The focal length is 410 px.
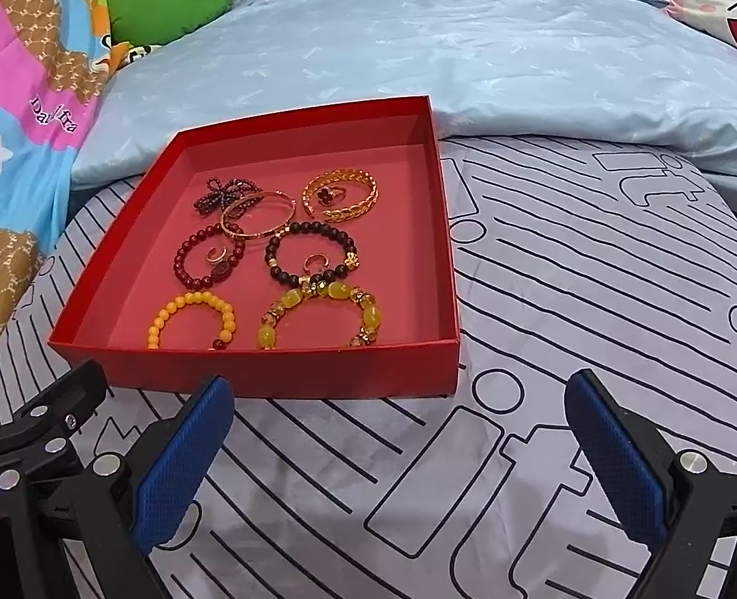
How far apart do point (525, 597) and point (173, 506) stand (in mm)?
145

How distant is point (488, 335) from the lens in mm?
213

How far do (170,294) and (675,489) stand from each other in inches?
11.59

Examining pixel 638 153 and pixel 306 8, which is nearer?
pixel 638 153

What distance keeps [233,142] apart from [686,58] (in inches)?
25.36

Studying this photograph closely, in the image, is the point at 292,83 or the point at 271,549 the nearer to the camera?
the point at 271,549

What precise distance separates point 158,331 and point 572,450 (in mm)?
250

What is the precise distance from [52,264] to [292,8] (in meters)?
0.701

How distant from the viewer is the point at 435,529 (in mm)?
157

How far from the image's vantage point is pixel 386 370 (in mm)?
175

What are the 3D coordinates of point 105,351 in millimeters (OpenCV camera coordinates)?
(-139, 30, 184)

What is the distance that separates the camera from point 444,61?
0.387 meters

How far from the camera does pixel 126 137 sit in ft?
1.244

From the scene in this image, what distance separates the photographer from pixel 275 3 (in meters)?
0.732

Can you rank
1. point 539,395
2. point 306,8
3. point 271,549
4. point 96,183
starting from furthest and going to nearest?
point 306,8, point 96,183, point 539,395, point 271,549

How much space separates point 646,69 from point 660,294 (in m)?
0.362

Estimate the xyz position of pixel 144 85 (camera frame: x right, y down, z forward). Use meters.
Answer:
(-0.360, -0.323, 0.507)

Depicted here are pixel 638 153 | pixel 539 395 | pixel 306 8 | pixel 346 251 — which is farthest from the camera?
pixel 306 8

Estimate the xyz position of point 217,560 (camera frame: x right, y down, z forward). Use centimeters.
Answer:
(-7.4, 12.6, 15.8)

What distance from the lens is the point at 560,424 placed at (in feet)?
0.573

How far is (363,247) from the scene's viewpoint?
26.8 cm

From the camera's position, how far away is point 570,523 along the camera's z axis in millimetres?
145

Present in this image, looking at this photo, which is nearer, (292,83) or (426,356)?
(426,356)
